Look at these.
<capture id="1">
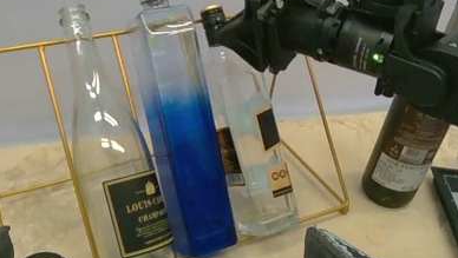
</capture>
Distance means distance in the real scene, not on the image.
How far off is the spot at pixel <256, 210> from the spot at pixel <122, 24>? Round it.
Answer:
13 inches
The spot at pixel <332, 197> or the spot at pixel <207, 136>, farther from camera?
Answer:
the spot at pixel <332, 197>
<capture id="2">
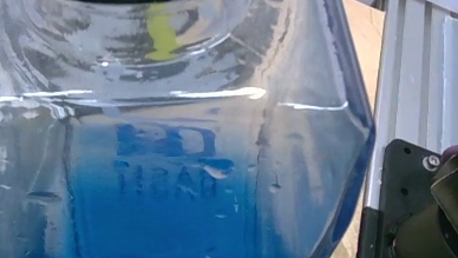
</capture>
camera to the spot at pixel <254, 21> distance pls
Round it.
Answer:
3 inches
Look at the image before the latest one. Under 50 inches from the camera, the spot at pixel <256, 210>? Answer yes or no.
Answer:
yes
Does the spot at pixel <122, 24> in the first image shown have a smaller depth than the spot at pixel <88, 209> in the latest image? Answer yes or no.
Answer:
no
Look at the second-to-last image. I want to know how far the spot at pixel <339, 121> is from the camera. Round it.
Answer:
34 inches
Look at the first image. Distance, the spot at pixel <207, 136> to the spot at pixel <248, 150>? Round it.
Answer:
2 inches
